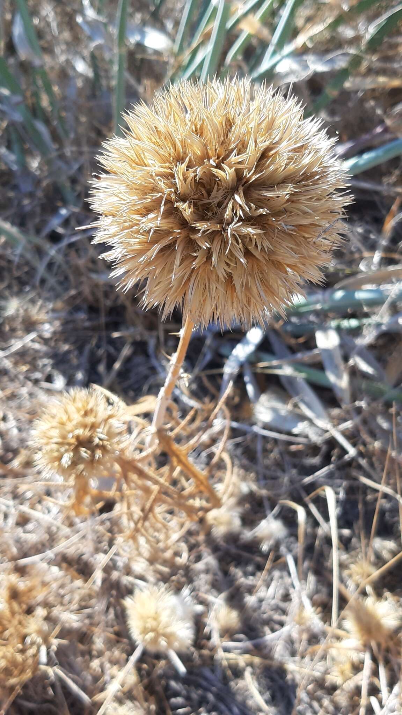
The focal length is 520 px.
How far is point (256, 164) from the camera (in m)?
0.129
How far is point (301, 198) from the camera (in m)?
0.127
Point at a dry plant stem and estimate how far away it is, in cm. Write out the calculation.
Pixel: (171, 379)
Edge pixels: (150, 444), (189, 319)
Apparent size = √((189 − 150)² + (444 − 319)²) = 131 px
Physical size ≈ 3.9 cm
Depth = focal length × physical size ÷ apparent size = 520 × 3.9 ÷ 131 = 15.5 cm
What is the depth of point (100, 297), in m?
0.282
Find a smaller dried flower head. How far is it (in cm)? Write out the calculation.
Pixel: (80, 434)
Edge pixels: (38, 466), (123, 403)
Apparent size = √((123 − 38)² + (466 − 403)²) = 106 px
Physical size ≈ 3.3 cm
Depth = focal length × physical size ÷ apparent size = 520 × 3.3 ÷ 106 = 16.2 cm
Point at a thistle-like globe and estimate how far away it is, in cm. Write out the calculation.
Pixel: (220, 201)
Edge pixels: (98, 229), (343, 171)
Apparent size = √((343 − 98)² + (229 − 171)²) = 252 px
Physical size ≈ 6.3 cm
Depth = focal length × physical size ÷ apparent size = 520 × 6.3 ÷ 252 = 13.0 cm
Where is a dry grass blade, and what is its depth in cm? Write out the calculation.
Pixel: (334, 549)
Edge pixels: (327, 486), (335, 626)
Apparent size = √((335 − 327)² + (626 − 486)²) = 140 px
Physical size ≈ 6.0 cm
Depth = focal length × physical size ÷ apparent size = 520 × 6.0 ÷ 140 = 22.3 cm
